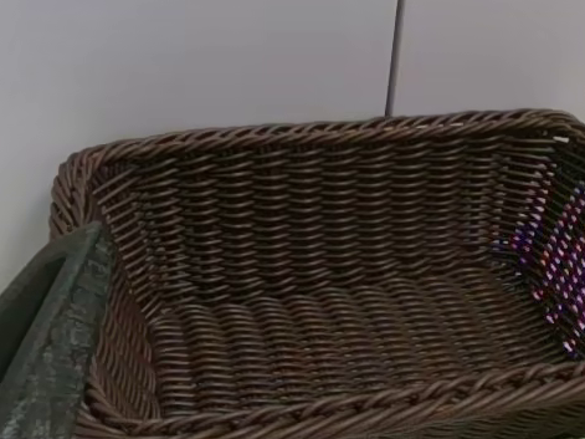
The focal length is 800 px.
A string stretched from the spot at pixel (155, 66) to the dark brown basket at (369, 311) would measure 17.8 cm.
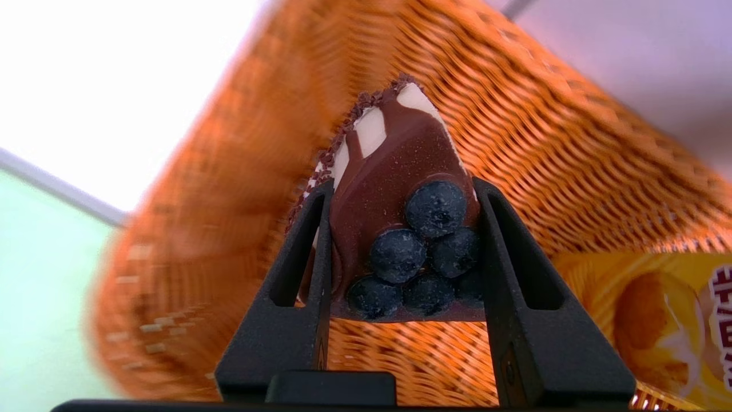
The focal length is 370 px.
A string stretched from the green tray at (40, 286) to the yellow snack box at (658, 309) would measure 28.7 cm.
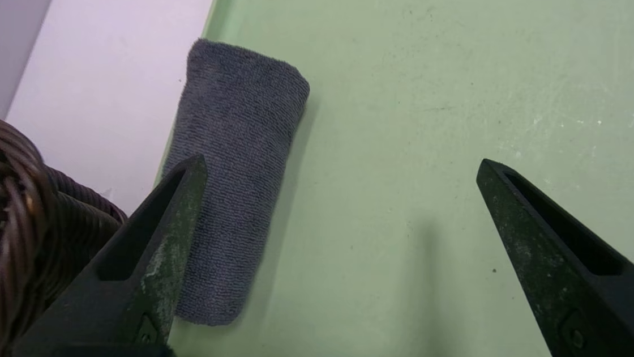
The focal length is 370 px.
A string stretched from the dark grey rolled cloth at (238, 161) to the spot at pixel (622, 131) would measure 16.7 cm.
